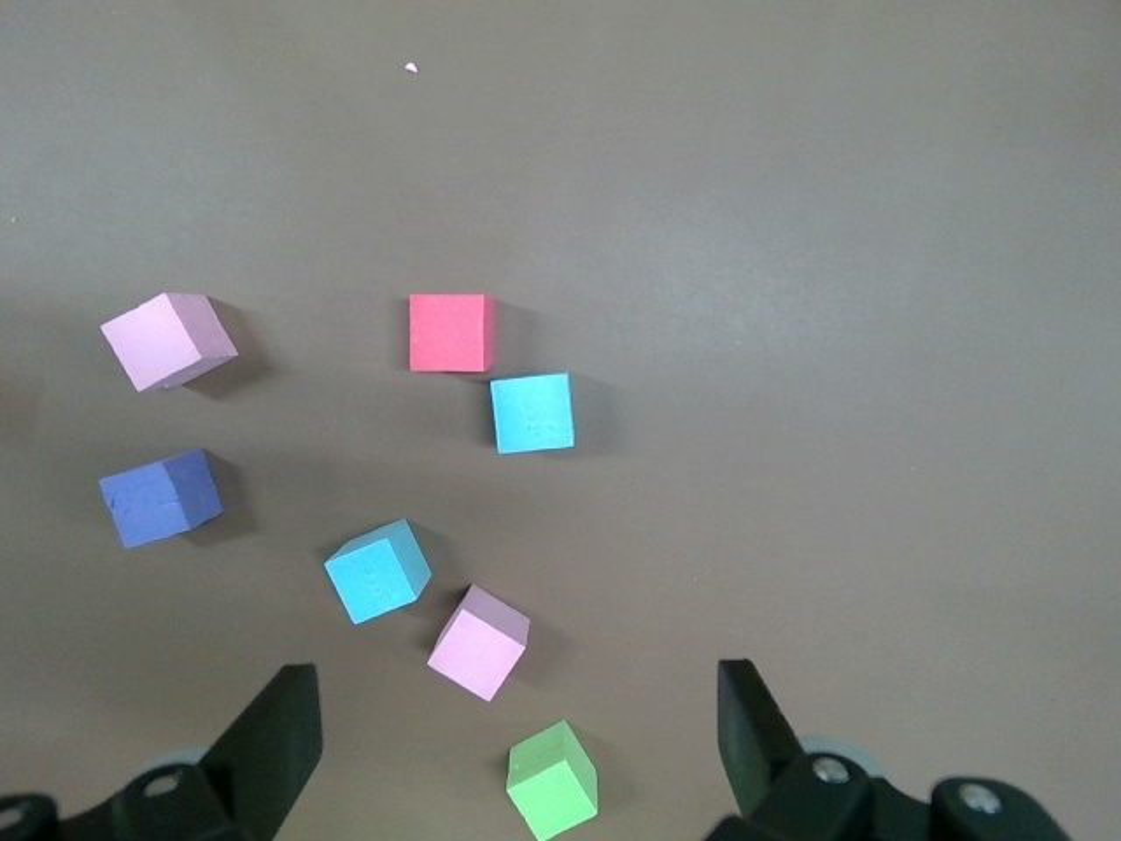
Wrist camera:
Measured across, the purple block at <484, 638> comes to 6.5 cm.
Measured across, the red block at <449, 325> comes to 6.5 cm.
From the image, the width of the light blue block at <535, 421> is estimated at 6.1 cm.
